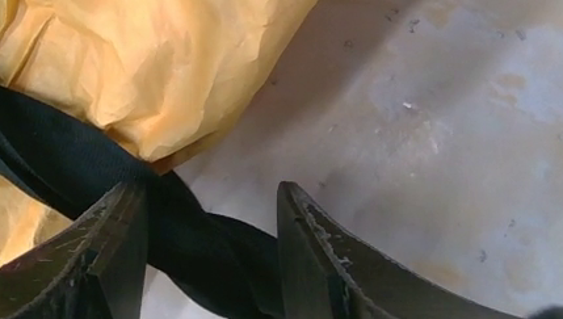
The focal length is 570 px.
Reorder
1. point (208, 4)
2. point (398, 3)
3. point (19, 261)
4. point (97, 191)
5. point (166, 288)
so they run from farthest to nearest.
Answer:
point (166, 288) > point (398, 3) > point (97, 191) > point (208, 4) > point (19, 261)

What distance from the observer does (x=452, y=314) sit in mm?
73

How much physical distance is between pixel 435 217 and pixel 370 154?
0.025 meters

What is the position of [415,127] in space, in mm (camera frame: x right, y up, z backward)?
(38, 9, -167)

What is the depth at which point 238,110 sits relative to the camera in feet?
0.436

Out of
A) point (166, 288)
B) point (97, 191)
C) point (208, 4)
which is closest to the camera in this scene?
point (208, 4)

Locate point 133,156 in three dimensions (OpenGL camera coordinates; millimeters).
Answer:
(-38, 1, -143)

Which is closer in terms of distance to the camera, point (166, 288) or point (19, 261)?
point (19, 261)

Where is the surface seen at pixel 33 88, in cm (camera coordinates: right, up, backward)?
(-6.7, 1.9, -14.7)

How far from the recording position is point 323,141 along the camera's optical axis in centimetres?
17.6

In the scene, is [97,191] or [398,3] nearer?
[97,191]

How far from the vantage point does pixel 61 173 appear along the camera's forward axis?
0.143m

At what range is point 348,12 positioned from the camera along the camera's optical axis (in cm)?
17.2

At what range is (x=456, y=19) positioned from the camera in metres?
0.162

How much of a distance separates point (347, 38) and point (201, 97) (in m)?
0.062

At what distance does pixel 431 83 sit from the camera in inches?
6.49

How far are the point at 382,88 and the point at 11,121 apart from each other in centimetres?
10.4

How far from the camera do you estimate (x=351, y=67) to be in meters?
0.172

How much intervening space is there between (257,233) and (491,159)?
67mm

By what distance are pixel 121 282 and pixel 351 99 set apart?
9.5 centimetres

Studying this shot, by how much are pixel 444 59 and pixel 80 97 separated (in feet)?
0.331

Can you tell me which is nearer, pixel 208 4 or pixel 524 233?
pixel 208 4

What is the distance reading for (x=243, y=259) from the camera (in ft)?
0.502
